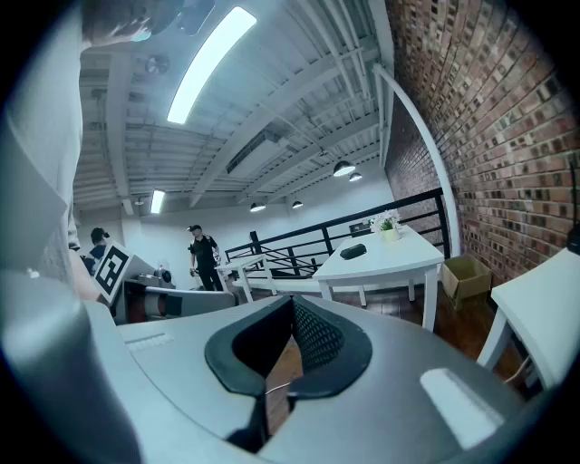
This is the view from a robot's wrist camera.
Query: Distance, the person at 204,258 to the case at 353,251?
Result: about 265 cm
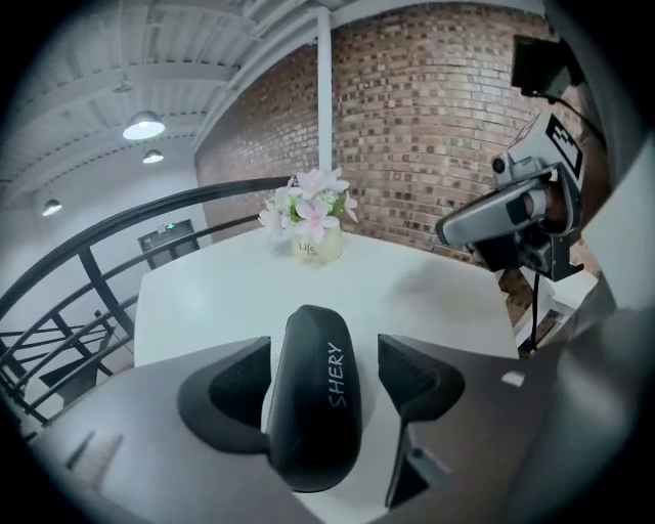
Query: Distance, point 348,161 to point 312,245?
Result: about 99 cm
